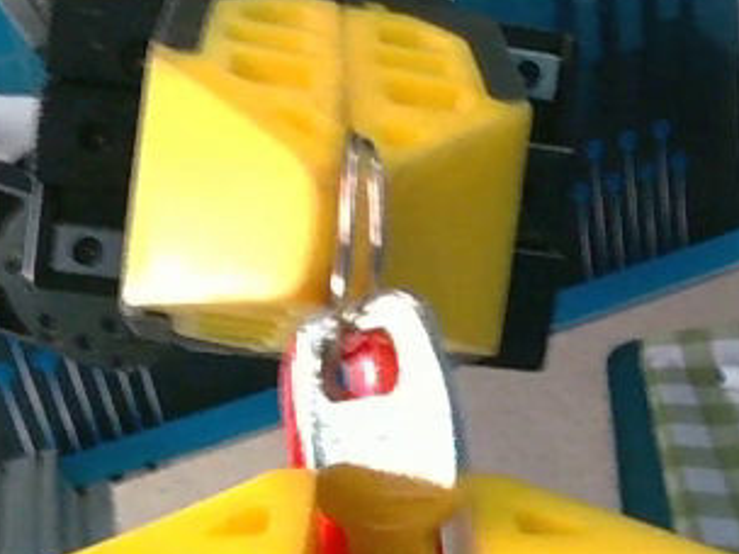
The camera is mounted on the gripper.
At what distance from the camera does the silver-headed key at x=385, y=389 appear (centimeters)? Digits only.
9.1
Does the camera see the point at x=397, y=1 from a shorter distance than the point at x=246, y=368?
Yep.
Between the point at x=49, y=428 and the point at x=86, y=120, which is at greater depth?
point at x=49, y=428
